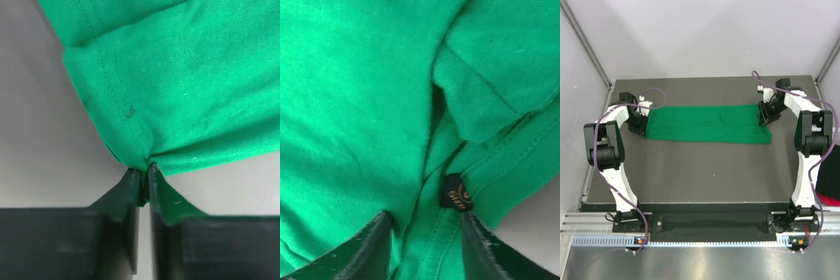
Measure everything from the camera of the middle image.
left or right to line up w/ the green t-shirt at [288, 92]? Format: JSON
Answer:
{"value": "left"}
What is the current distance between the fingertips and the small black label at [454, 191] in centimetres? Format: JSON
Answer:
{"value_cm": 1.8}
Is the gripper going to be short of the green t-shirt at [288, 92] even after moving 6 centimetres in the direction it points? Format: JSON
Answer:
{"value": false}
